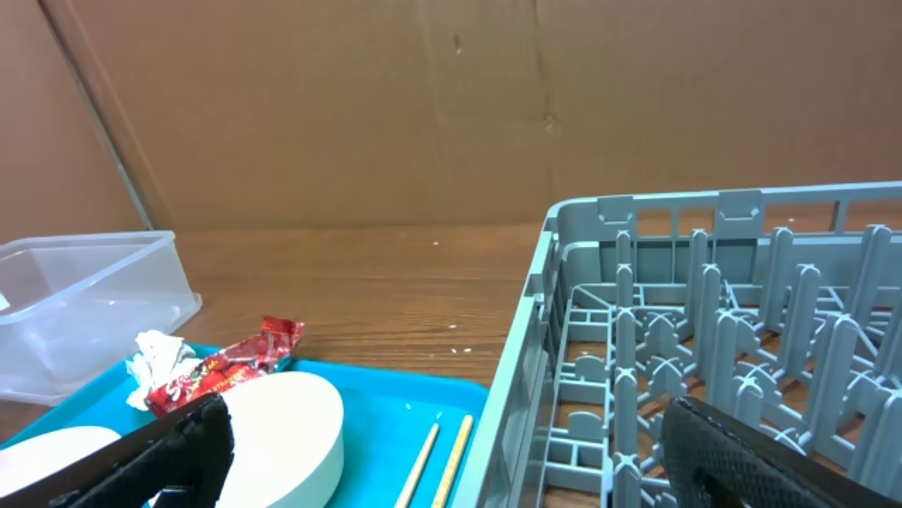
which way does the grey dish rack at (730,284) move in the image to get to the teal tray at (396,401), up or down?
down
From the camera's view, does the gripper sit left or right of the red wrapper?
right
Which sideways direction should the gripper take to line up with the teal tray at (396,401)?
left
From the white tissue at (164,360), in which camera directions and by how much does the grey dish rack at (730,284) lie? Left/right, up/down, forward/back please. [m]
0.500 m to the right, 0.070 m up, 0.018 m back
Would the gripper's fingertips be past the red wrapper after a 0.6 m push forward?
yes
